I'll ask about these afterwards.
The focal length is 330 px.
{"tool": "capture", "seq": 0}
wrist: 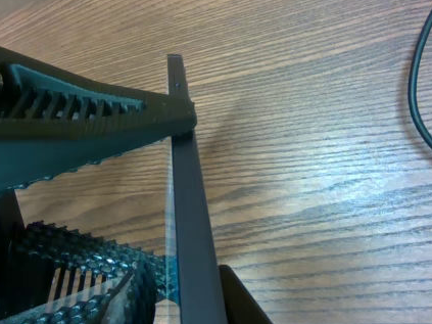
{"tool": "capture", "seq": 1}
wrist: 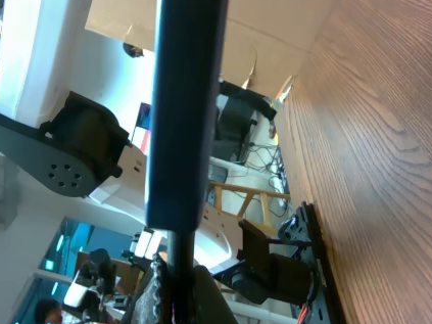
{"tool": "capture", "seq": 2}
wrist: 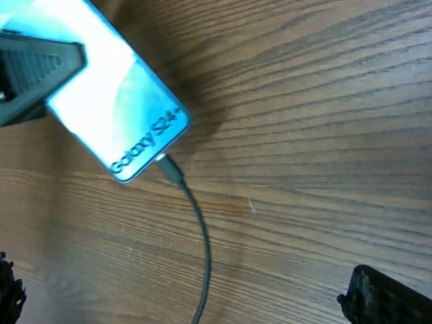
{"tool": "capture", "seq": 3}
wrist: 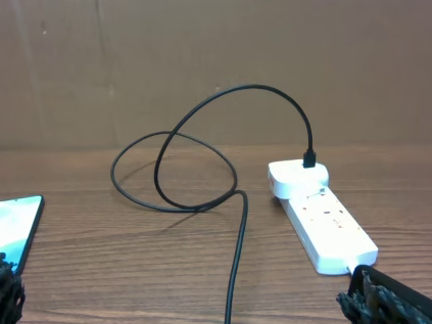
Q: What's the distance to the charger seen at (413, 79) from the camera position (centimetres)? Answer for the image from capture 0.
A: ~22.3 cm.
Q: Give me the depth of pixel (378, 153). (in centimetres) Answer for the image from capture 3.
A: ~59.4 cm.
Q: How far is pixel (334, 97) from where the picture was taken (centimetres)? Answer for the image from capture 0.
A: ~25.3 cm.
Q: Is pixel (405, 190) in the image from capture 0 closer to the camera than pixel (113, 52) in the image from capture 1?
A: Yes.
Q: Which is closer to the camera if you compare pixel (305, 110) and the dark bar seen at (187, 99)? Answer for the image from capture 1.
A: The dark bar seen at (187, 99).
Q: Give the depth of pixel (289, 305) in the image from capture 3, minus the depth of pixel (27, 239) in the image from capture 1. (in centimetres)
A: -413.0 cm.
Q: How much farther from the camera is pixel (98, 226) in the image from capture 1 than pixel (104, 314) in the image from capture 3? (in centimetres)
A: 459.4 cm.
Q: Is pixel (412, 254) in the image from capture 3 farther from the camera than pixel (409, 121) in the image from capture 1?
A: No.
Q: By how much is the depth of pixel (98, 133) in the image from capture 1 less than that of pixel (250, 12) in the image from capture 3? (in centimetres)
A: 20.0 cm.
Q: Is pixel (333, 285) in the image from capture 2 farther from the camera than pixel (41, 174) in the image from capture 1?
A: No.
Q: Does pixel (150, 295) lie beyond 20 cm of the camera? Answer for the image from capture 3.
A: Yes.
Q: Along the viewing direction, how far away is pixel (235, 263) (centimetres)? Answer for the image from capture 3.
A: ~34.5 cm.
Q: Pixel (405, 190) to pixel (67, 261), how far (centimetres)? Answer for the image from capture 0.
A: ~20.7 cm.
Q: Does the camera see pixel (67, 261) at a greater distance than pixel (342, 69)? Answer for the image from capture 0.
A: No.
